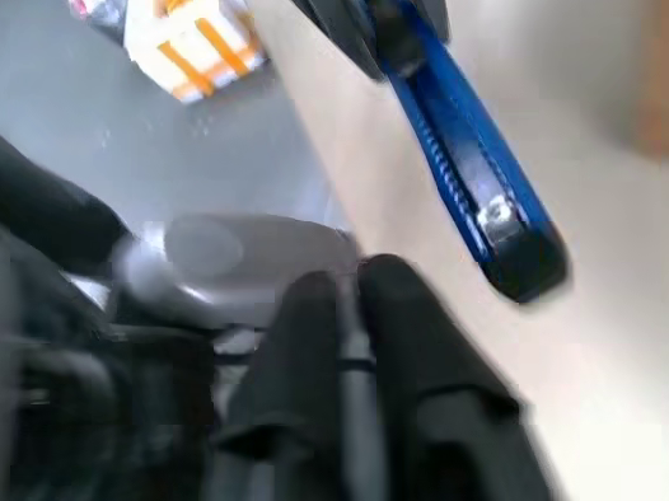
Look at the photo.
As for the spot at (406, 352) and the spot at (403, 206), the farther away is the spot at (403, 206).
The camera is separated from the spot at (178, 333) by 323 millimeters.
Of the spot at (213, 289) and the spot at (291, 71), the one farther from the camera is the spot at (213, 289).
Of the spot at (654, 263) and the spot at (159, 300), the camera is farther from the spot at (159, 300).
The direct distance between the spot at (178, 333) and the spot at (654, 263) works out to 272 millimeters.
